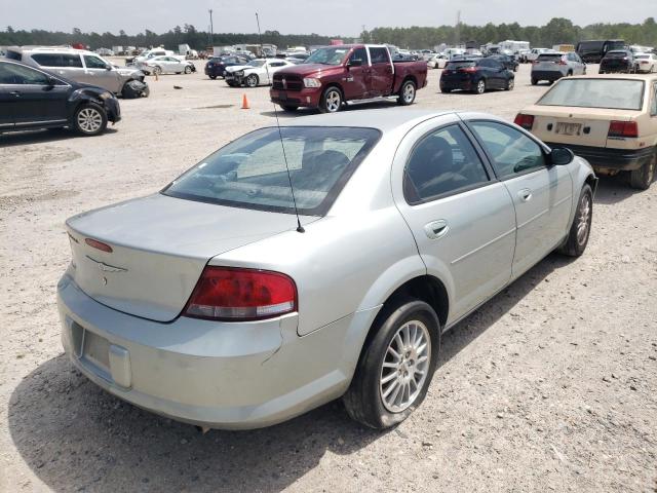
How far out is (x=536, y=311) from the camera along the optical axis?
4160mm

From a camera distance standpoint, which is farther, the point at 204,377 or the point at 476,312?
the point at 476,312

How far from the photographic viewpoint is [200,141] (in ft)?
37.8

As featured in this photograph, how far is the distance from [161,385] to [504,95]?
22781 millimetres

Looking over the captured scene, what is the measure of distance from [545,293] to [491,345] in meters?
1.13

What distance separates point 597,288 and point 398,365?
264cm

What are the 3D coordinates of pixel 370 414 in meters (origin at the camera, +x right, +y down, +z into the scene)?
(0.21, 0.84, 2.66)

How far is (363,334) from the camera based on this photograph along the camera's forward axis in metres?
2.49

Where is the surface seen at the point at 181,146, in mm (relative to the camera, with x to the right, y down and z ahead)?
(-3060, -2079, 11016)

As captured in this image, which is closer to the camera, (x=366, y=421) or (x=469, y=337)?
(x=366, y=421)

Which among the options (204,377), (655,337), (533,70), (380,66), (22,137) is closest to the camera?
(204,377)

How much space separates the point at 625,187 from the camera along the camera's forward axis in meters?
8.00

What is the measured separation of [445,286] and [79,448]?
83.3 inches

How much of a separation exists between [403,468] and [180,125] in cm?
1283

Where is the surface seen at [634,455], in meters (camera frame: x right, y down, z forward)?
(1.52, 1.03, 2.62)

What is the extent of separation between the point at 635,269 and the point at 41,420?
493 cm

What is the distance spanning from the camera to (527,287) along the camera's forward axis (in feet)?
15.2

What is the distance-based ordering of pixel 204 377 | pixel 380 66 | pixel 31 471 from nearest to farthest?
pixel 204 377
pixel 31 471
pixel 380 66

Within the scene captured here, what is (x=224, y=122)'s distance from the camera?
563 inches

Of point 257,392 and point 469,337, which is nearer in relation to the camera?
point 257,392

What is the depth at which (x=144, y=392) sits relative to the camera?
2.28m

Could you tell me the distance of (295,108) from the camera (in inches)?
645

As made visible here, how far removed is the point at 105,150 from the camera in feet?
35.2
